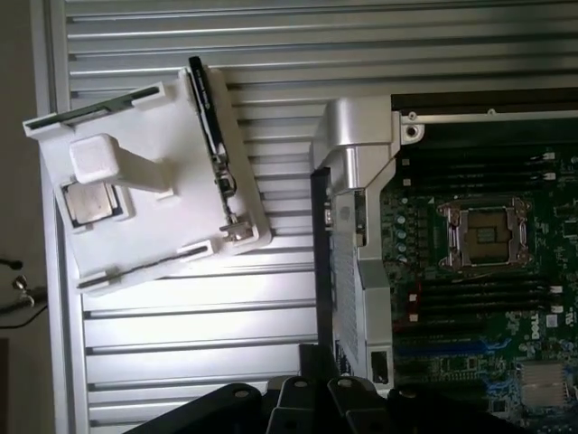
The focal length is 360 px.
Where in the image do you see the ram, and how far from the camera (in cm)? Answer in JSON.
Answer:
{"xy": [107, 106], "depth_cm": 35.9}

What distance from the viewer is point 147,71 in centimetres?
38.5

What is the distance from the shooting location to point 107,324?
0.387 metres

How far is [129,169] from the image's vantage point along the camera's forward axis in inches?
10.57

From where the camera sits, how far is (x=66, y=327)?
0.387 metres

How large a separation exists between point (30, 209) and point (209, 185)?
110.2cm

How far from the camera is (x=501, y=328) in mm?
373

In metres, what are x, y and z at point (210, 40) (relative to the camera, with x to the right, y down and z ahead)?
(-0.085, -0.198, 0.386)

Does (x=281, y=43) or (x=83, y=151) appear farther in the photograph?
(x=281, y=43)

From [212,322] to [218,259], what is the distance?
7.0cm

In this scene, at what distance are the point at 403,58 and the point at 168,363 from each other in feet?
1.393

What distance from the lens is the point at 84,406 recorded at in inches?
15.15

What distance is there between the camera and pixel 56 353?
1.264ft

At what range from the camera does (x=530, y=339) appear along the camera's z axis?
373mm

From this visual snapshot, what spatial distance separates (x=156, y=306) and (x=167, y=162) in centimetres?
15.8

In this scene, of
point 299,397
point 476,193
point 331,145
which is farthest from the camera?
point 476,193

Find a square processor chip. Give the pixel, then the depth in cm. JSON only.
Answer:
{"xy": [91, 204], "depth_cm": 36.4}

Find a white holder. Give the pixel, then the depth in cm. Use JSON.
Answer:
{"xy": [153, 226], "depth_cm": 37.7}

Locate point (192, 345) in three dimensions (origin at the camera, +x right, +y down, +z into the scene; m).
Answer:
(-0.105, 0.137, 0.388)

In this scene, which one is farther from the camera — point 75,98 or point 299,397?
point 75,98
